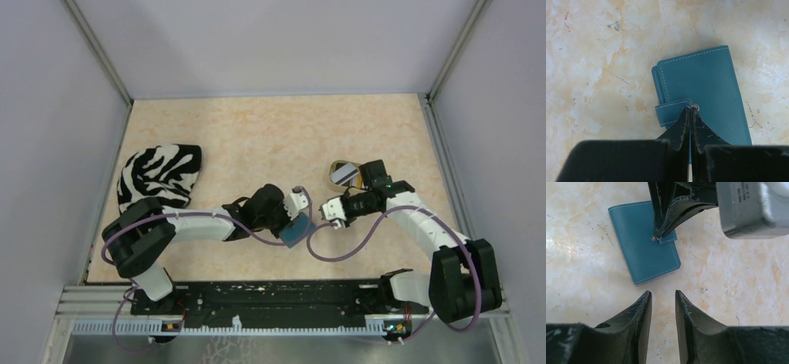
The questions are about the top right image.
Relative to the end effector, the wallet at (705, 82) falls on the right.
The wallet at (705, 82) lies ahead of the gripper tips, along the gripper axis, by 3cm.
